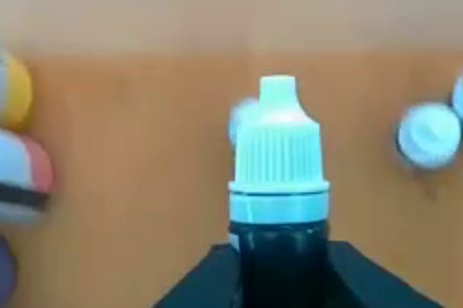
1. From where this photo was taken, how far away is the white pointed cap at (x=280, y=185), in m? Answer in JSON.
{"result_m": 0.103}
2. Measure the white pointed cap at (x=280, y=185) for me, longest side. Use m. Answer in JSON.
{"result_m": 0.027}
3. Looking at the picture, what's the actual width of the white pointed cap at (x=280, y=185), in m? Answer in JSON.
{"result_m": 0.015}
